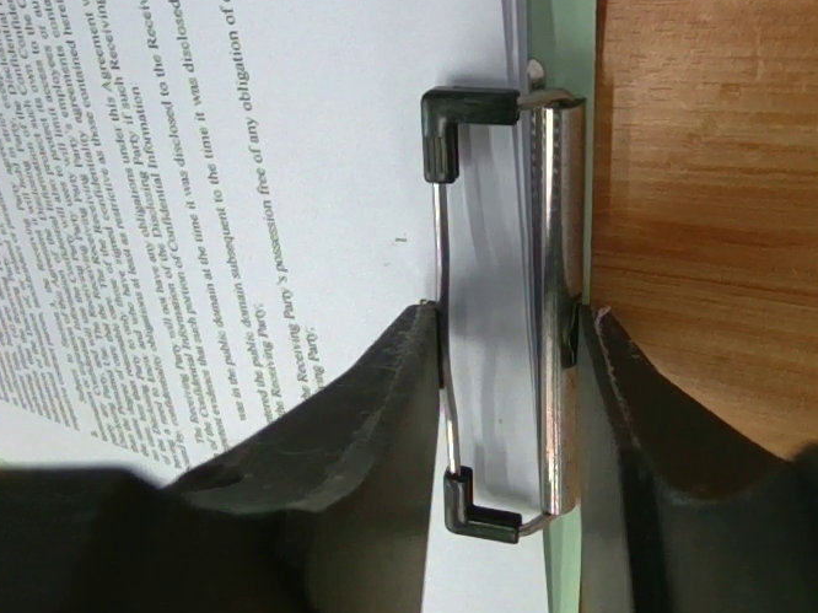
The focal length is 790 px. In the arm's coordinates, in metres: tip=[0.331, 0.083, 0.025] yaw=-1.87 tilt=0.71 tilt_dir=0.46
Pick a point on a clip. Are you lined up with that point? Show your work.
Clip: at (511, 321)
Going straight down, the gripper lands at: (507, 319)
Offset right in the picture ≈ 0.000 m
Offset up in the picture ≈ -0.001 m
Picture right, in the arm's axes = (cos(yaw), sin(yaw)) = (cos(-1.87), sin(-1.87)) = (-0.295, -0.956)
Picture up, in the arm's axes = (-sin(yaw), cos(yaw)) = (0.956, -0.295)
Move = offset right × picture right + offset up × picture up = 0.000 × (-0.295, -0.956) + (-0.001) × (0.956, -0.295) = (-0.001, 0.000) m
Target = tip + move = (0.331, 0.083) + (-0.001, 0.000) = (0.330, 0.083) m
Distance to move = √((-0.001)² + 0.000²) = 0.001 m
Lined up (within 0.02 m)? 0.001 < 0.02, so yes
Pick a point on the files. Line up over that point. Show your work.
Files: at (97, 73)
Going straight down, the gripper lands at: (507, 319)
Offset right in the picture ≈ -0.128 m
Offset up in the picture ≈ 0.035 m
Picture right, in the arm's axes = (cos(yaw), sin(yaw)) = (cos(-1.87), sin(-1.87)) = (-0.295, -0.956)
Picture up, in the arm's axes = (-sin(yaw), cos(yaw)) = (0.956, -0.295)
Move = offset right × picture right + offset up × picture up = -0.128 × (-0.295, -0.956) + 0.035 × (0.956, -0.295) = (0.071, 0.112) m
Target = tip + move = (0.331, 0.083) + (0.071, 0.112) = (0.402, 0.195) m
Distance to move = √(0.071² + 0.112²) = 0.133 m
Already lined up (within 0.02 m)? 0.133 ≥ 0.02, so no
